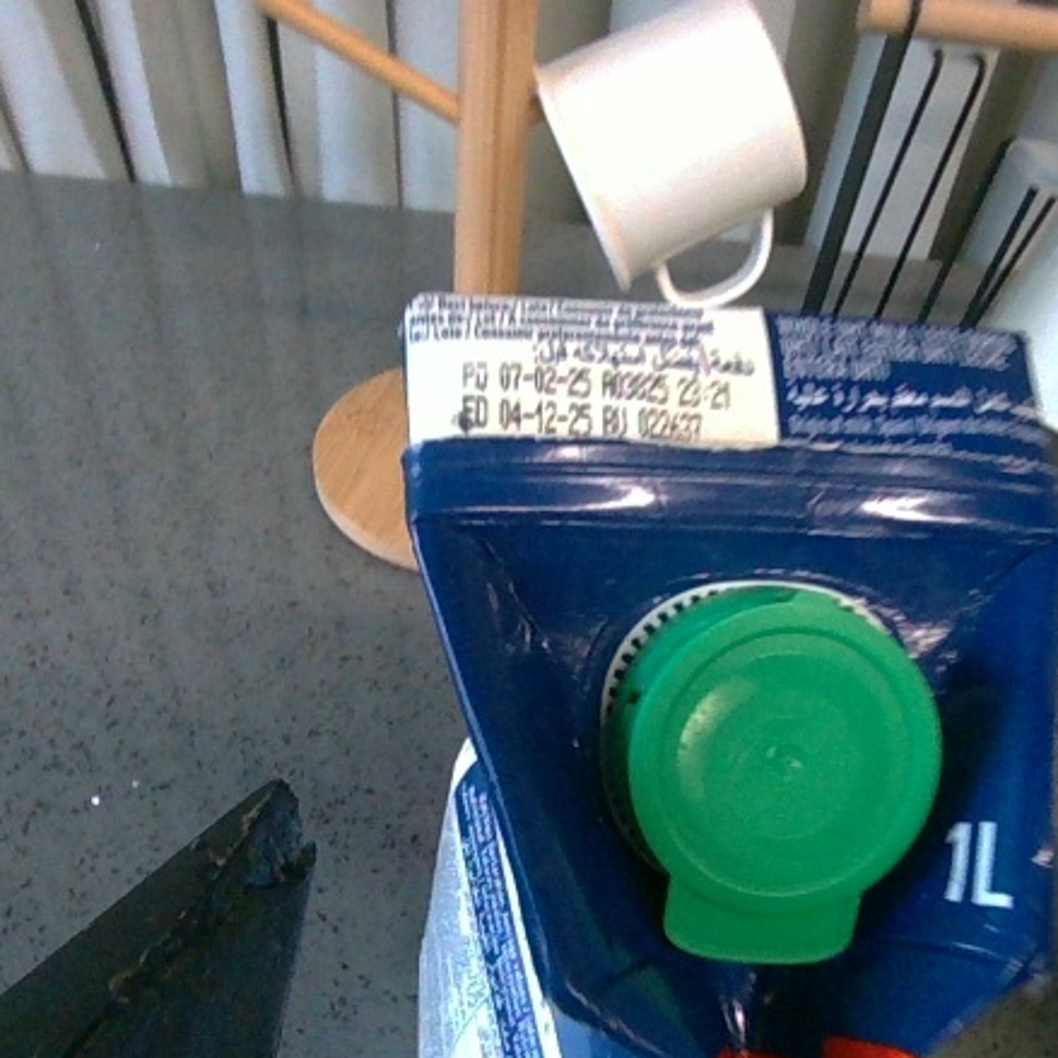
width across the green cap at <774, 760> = 2.8 centimetres
